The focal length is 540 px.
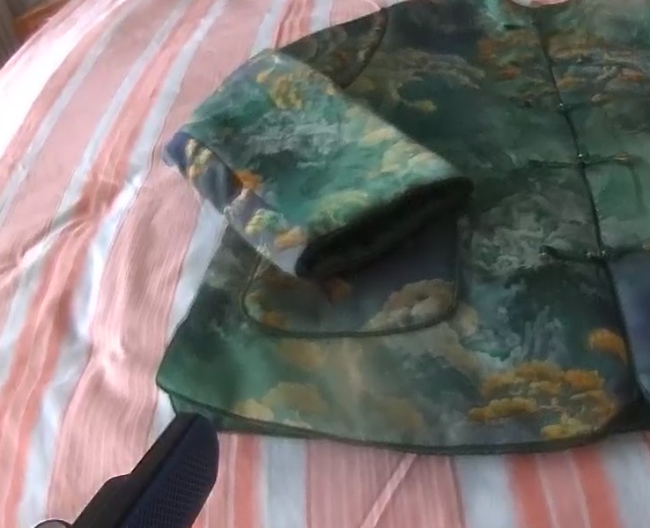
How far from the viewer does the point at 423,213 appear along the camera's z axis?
0.334 meters

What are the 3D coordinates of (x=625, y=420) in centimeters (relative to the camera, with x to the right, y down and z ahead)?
(13.7, 7.5, 21.7)

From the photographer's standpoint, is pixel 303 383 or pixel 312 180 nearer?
pixel 303 383

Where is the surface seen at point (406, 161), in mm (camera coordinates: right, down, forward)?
(53, -68, 355)

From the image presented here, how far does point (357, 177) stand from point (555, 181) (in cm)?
13.3

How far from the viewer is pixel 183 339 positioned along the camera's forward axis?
0.309 m

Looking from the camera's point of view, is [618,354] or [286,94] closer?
[618,354]

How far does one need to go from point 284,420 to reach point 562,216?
20.3 cm

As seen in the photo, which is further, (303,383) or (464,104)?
(464,104)

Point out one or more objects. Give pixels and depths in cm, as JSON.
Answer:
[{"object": "pink-striped bed", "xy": [8, 254], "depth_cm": 45.8}, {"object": "green patterned jacket", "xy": [563, 227], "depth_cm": 30.4}]

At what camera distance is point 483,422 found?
0.785ft

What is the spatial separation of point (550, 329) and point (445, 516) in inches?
4.39

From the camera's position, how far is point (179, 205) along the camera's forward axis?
0.439m

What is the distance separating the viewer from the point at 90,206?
0.474 m

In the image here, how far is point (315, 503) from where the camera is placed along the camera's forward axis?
0.903 ft

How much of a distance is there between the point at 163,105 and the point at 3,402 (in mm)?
367

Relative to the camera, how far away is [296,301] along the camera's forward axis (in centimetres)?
31.0

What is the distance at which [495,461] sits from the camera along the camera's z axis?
0.833 ft
